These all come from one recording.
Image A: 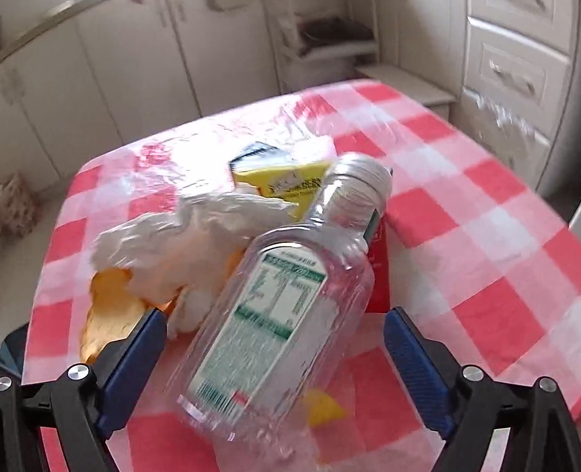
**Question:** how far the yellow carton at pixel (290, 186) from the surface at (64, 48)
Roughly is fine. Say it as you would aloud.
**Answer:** One hundred twenty-three centimetres.

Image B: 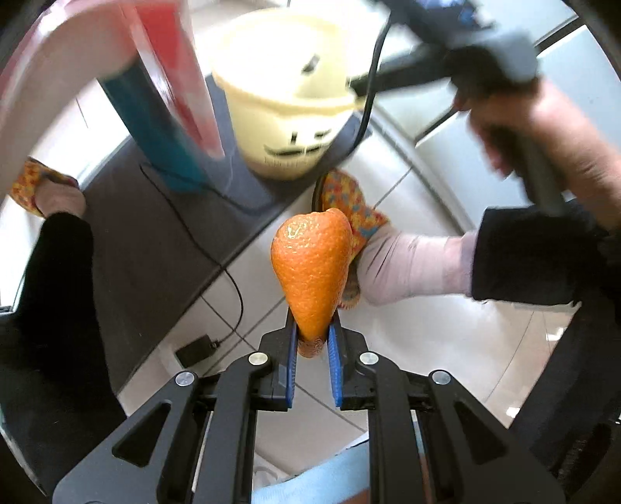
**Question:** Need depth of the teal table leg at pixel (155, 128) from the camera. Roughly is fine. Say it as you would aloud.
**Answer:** Twenty-three centimetres.

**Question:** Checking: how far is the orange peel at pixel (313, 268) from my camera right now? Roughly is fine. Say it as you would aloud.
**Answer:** Eight centimetres.

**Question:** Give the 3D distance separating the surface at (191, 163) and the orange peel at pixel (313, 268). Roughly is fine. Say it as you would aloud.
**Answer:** Forty centimetres.

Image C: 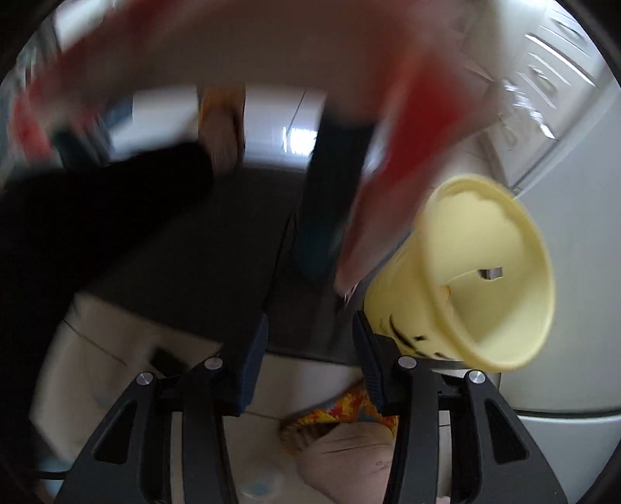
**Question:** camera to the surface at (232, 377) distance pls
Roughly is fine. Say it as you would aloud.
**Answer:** Seven centimetres.

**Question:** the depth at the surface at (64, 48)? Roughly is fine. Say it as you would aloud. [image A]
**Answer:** Seventy-four centimetres.

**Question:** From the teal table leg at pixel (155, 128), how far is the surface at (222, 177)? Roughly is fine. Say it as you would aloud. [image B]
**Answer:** Twenty-one centimetres.

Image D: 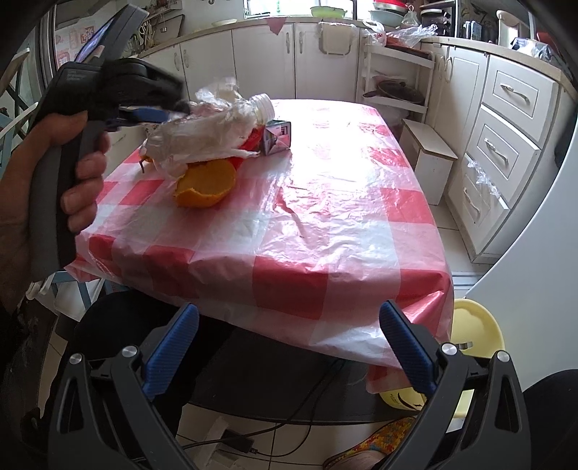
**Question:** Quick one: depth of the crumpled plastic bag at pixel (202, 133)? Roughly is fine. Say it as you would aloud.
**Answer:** Twenty centimetres.

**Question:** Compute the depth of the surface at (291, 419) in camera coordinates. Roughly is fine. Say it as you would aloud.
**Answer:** Forty centimetres.

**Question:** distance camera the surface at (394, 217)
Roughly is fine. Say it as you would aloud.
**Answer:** Twenty centimetres.

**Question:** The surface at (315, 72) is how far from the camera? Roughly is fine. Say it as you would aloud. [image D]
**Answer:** One hundred two centimetres.

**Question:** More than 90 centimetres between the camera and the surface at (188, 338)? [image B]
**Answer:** Nope.

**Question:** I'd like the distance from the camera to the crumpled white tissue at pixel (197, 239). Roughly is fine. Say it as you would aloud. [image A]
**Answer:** Sixteen centimetres.

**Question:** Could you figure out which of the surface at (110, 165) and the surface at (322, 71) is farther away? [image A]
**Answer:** The surface at (322, 71).

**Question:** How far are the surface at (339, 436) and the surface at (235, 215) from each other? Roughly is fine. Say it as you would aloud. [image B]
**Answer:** Fifty-three centimetres.

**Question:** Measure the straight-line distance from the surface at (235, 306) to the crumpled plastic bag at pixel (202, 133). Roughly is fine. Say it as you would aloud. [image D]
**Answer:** Seventeen centimetres.

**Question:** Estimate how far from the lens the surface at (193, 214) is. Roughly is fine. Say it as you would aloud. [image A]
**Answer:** Sixteen centimetres.

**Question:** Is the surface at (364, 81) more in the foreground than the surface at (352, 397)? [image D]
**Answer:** Nope.

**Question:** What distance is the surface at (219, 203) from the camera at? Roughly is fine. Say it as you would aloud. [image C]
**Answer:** Forty-six centimetres.

